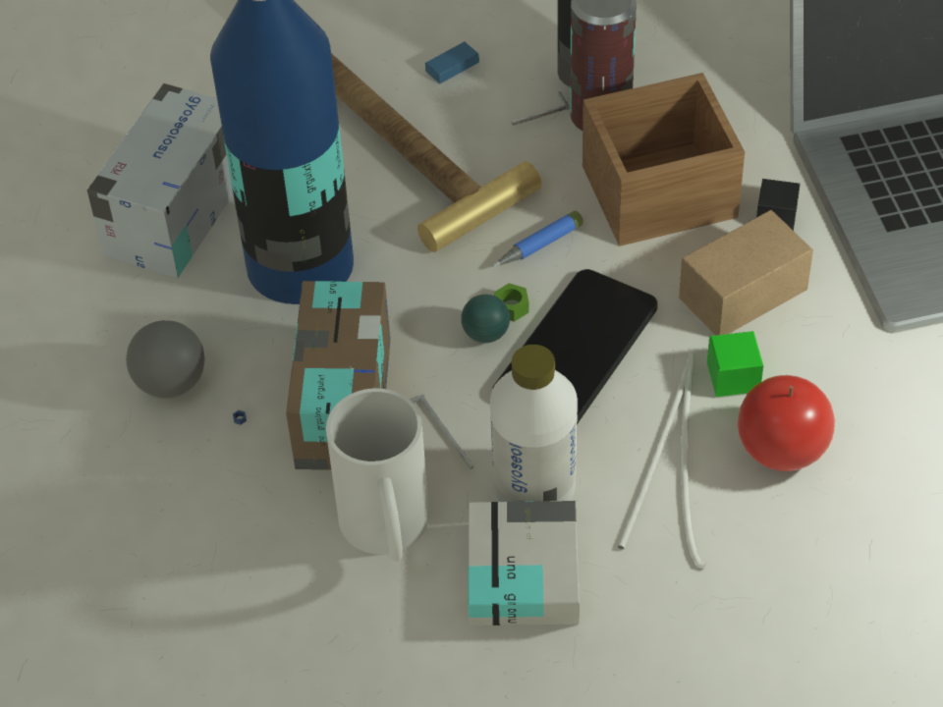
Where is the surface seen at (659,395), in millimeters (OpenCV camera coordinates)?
(145, 32, 1611)

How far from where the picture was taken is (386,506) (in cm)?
144.0

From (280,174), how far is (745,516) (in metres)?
0.43

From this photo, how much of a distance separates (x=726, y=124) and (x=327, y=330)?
37.3 centimetres

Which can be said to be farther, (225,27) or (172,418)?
(172,418)

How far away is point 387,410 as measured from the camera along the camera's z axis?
4.908 ft

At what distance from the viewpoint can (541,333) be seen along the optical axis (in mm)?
1643

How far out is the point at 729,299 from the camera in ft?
5.29

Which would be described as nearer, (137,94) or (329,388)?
(329,388)

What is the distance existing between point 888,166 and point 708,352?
257 mm

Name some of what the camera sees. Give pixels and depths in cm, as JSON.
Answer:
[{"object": "hammer", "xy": [435, 166], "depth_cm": 173.9}, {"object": "block", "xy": [452, 62], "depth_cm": 183.5}]

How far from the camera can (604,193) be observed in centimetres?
171.4

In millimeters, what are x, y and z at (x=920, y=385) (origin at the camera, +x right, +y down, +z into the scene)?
(346, 25, 1610)

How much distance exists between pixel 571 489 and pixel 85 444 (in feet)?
1.23

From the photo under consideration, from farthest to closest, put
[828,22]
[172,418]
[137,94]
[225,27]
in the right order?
[137,94], [828,22], [172,418], [225,27]

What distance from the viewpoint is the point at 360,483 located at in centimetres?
146.0

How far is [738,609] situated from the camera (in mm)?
1488

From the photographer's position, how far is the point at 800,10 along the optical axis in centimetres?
170.4
